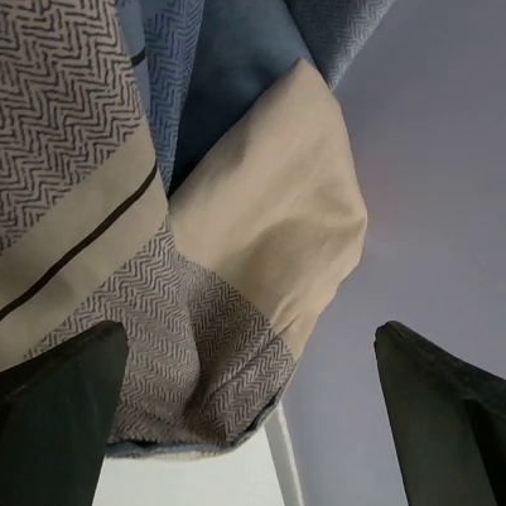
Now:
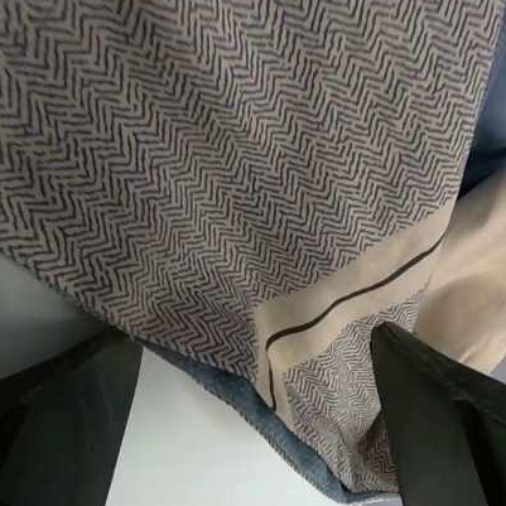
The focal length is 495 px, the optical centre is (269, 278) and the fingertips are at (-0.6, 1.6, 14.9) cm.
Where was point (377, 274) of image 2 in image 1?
[81, 227]
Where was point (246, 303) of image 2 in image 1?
out of view
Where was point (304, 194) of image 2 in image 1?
out of view
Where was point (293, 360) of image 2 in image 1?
[29, 338]
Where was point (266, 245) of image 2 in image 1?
out of view
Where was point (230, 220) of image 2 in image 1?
out of view
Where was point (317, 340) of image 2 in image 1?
[45, 312]
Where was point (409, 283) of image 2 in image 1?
[129, 234]
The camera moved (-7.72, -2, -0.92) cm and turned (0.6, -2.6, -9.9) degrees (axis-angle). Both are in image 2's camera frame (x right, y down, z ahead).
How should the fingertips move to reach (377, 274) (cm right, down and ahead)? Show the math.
Same point in image 1: (81, 227)
Lens distortion: small
Without the rotation = (81, 227) rotated by (-0.6, 2.6, 9.9) degrees = (117, 204)
Shift in x = 117 - 377 = -260 px
Pixels from centre = 117 - 269 = -152 px
Depth = (focal length * move right - pixels from centre * move ahead) / shift = (495 * (-7.72) - (-152) * (-0.92)) / (-260) = (-3821.4 - 139.84) / (-260) = -3961.24 / (-260) = 15.2 cm
Right of the camera = (x - centre x) * depth / focal length = (377 - 269) * 15.2 / 495 = 3.3 cm
Down from the camera = (y - centre y) * depth / focal length = (274 - 278) * 15.2 / 495 = -0.1 cm
Offset = (right, down, depth) - fingertips = (3.3, -0.1, 15.2) - (-0.6, 1.6, 14.9) = (3.9, -1.7, 0.3) cm
Between the fingers? maybe
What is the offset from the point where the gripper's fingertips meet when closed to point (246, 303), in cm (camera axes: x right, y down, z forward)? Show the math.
Same point in image 1: out of view, so can't triangulate
Estimated depth ~ 15.0 cm
Right of the camera = (x - centre x) * depth / focal length = (246 - 269) * 15.0 / 495 = -0.7 cm
Down from the camera = (y - centre y) * depth / focal length = (303 - 278) * 15.0 / 495 = 0.8 cm
Offset = (right, down, depth) - fingertips = (-0.7, 0.8, 15.0) - (-0.6, 1.6, 14.9) = (-0.1, -0.8, 0.1) cm
Between the fingers? maybe
